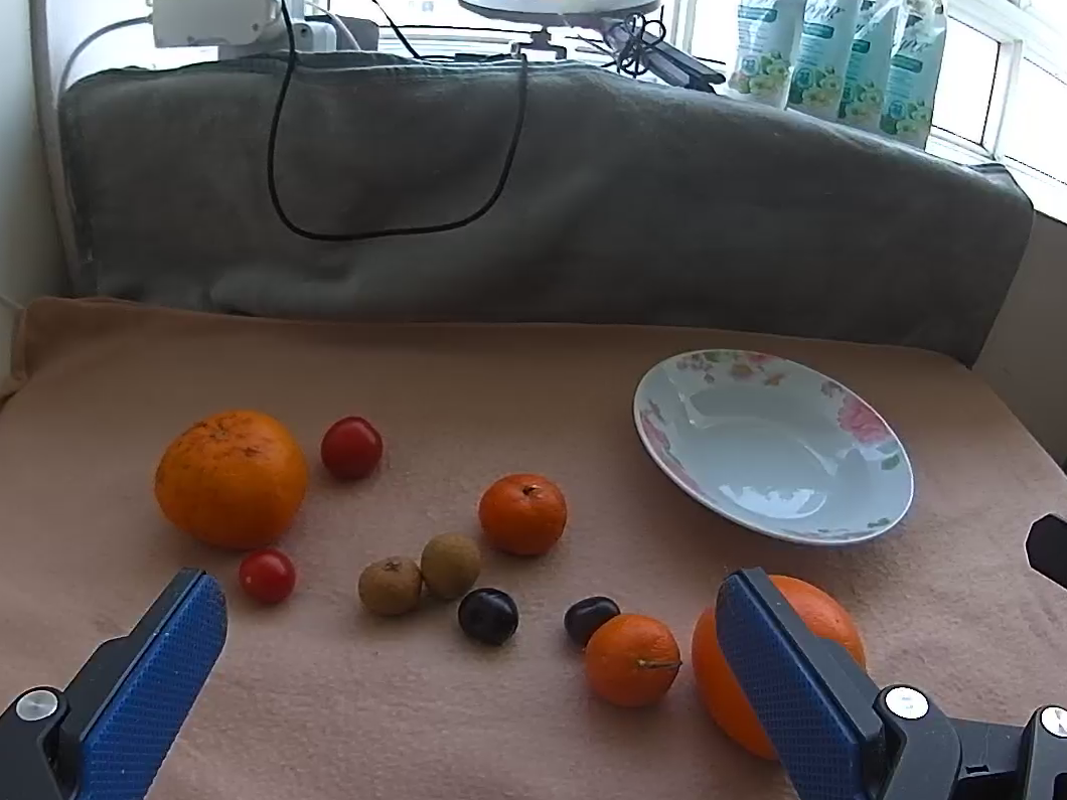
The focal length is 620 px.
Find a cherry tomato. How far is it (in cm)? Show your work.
Location: (351, 449)
Endpoints: (321, 448), (383, 448)
Apparent size = 383 − 321 = 62 px
Physical size ≈ 3.2 cm
Distance from the camera = focal length × physical size ÷ apparent size = 620 × 3.2 ÷ 62 = 32.0 cm
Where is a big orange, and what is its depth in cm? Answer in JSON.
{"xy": [234, 476], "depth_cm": 25.5}
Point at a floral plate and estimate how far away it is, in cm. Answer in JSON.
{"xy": [765, 440], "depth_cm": 35.8}
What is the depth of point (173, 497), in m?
0.254
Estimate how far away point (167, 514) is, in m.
0.259
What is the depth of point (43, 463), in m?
0.303
